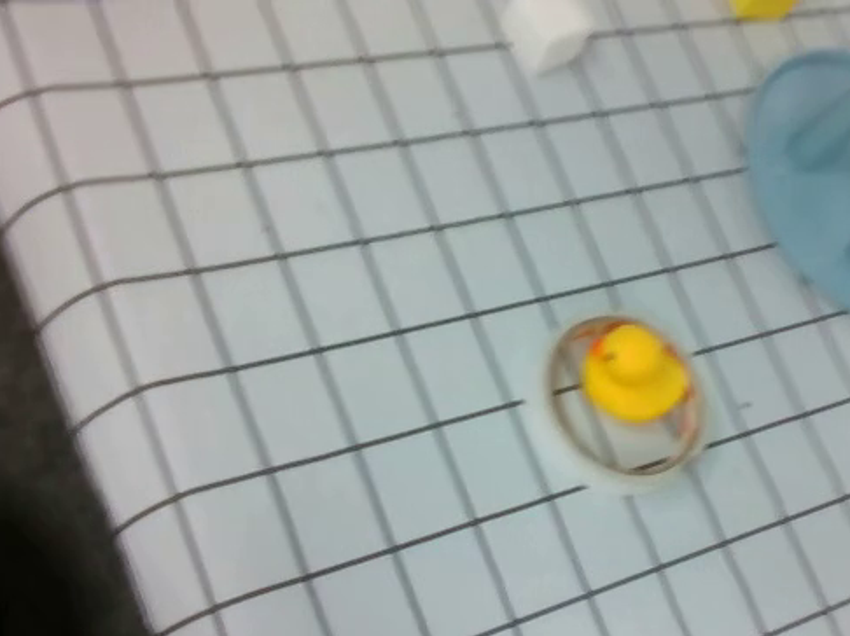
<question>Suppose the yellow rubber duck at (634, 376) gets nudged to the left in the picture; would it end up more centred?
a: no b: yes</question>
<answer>b</answer>
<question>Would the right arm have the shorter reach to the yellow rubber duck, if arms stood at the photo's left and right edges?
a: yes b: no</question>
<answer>a</answer>
